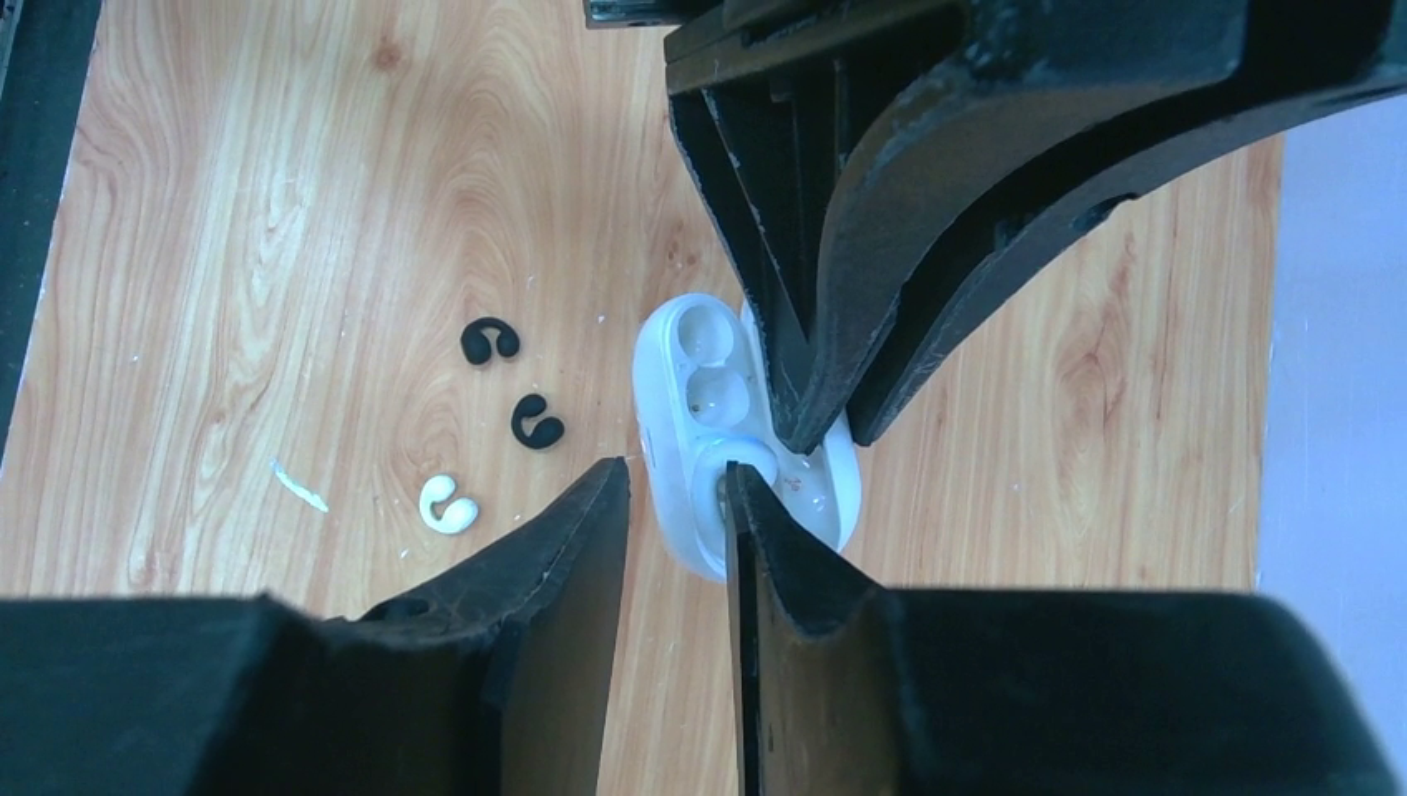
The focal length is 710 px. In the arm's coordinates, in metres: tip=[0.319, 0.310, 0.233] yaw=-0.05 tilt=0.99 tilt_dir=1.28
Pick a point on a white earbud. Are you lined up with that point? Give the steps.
White earbud: pixel (457, 518)
Going straight down, the gripper lands at: (649, 476)
Gap right in the picture ≈ -0.039 m
Gap up in the picture ≈ -0.027 m
Picture right, in the arm's axes = (cos(yaw), sin(yaw)) = (cos(-0.05), sin(-0.05)) = (0.999, -0.050)
Picture up, in the arm's axes = (-sin(yaw), cos(yaw)) = (0.050, 0.999)
Move = gap right × picture right + gap up × picture up = -0.039 × (0.999, -0.050) + (-0.027) × (0.050, 0.999) = (-0.040, -0.025) m
Goal = tip + move = (0.319, 0.310) + (-0.040, -0.025) = (0.279, 0.285) m
Length of the move = √((-0.040)² + (-0.025)²) = 0.047 m
Lined up (within 0.02 m)? 0.047 ≥ 0.02, so no
